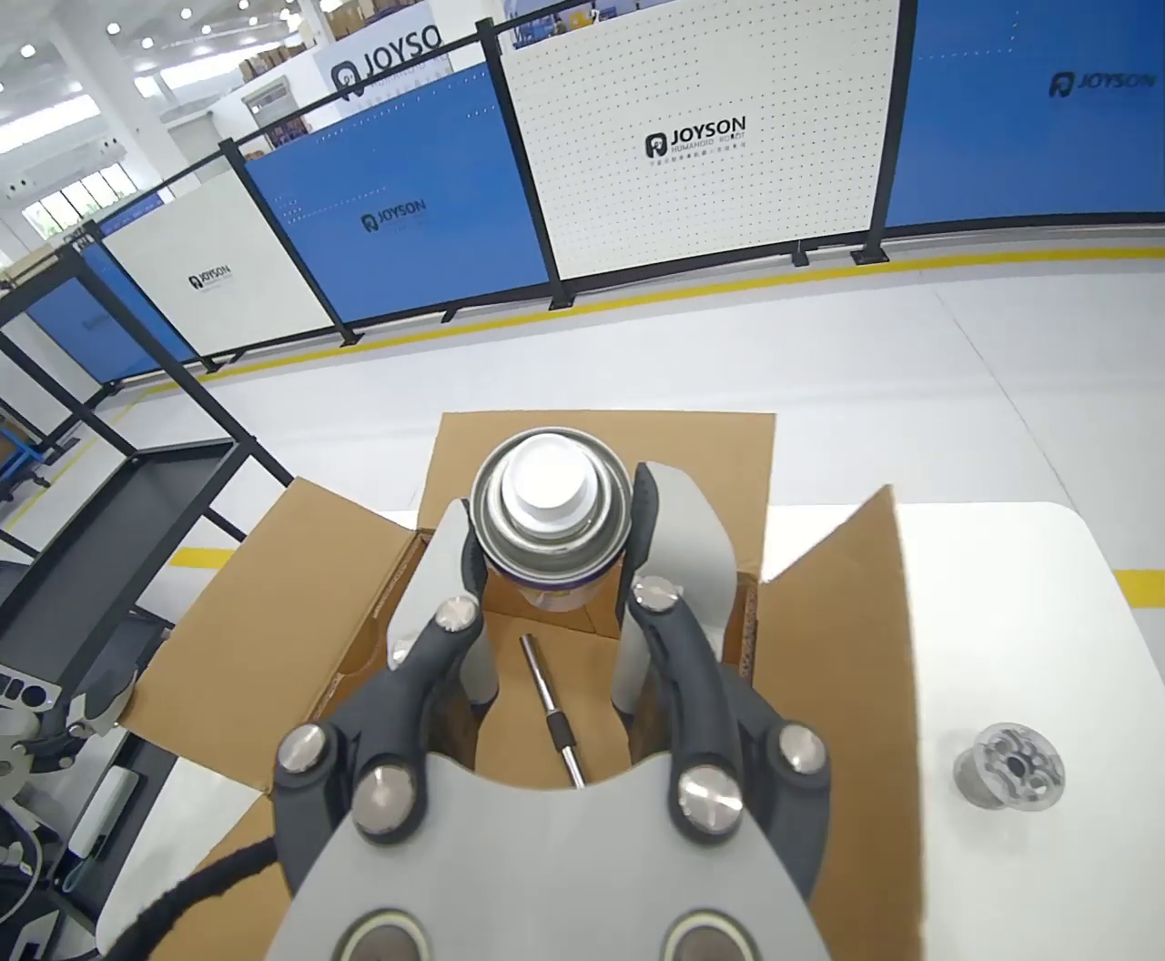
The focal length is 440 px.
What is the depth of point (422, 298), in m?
2.578
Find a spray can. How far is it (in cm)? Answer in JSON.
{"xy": [552, 509], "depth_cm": 10.1}
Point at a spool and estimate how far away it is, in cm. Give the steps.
Pixel: (1010, 765)
Endpoints: (1007, 807), (1012, 723)
Apparent size = √((1012 - 1007)² + (807 - 723)²) = 84 px
Real size ≈ 5.4 cm
Distance from the camera = focal length × real size / apparent size = 440 × 5.4 / 84 = 28.3 cm
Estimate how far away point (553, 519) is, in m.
0.103
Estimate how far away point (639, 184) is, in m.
1.935
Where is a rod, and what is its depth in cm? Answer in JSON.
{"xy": [549, 706], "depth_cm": 42.2}
